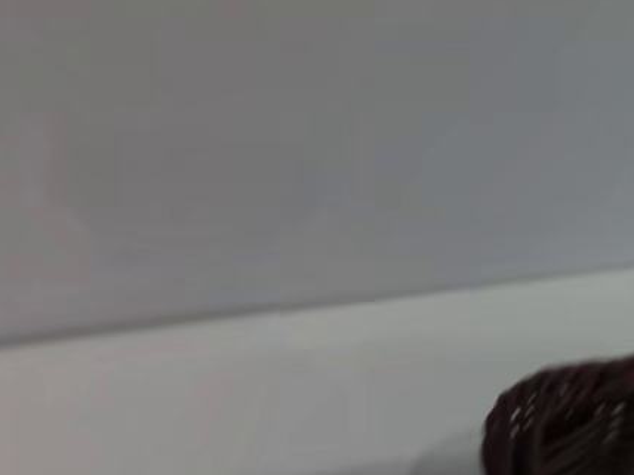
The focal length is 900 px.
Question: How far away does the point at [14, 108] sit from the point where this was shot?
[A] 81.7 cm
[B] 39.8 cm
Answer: B

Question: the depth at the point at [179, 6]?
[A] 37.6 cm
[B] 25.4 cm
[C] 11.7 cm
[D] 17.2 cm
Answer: A

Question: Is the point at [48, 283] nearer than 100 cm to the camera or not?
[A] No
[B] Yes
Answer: B

